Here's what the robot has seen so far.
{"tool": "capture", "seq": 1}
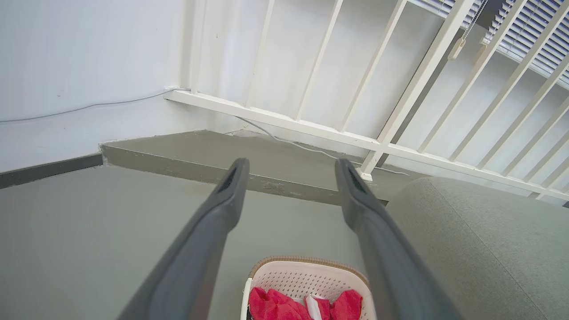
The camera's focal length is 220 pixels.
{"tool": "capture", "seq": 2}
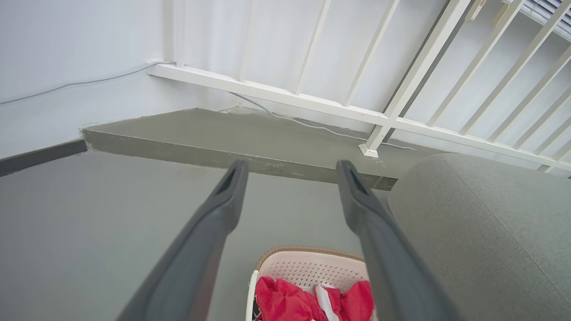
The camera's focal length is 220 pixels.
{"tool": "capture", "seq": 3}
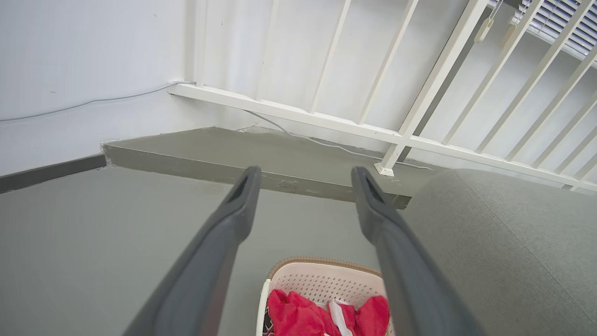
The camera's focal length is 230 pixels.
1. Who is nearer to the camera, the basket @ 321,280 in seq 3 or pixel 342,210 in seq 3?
The basket @ 321,280 in seq 3.
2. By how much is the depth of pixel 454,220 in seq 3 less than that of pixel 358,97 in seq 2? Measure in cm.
50.8 cm.
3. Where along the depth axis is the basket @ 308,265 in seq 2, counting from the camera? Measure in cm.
47.9 cm.
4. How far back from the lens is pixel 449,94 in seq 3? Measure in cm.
97.3 cm.
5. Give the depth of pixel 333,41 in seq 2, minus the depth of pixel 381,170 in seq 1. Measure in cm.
-22.0 cm.
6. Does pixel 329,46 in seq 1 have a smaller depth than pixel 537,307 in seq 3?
Nope.
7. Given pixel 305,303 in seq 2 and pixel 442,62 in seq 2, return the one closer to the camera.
Pixel 305,303 in seq 2.
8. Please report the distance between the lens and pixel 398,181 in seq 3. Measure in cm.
93.1 cm.
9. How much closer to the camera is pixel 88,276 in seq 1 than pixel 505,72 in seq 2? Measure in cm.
41.3 cm.
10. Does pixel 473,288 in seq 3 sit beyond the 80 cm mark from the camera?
Nope.
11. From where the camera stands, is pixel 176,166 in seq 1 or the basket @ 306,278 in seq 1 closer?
The basket @ 306,278 in seq 1.
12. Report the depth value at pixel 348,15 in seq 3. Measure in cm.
84.0 cm.
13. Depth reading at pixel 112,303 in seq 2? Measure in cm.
40.3 cm.
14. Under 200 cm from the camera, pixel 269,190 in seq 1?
Yep.
